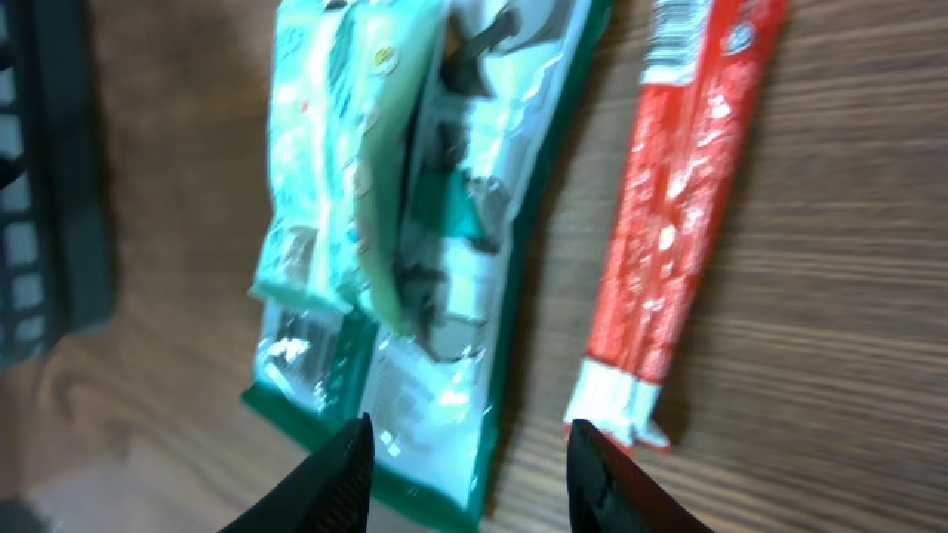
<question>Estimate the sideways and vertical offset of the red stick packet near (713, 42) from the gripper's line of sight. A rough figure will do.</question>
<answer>0.06 metres right, 0.07 metres up</answer>
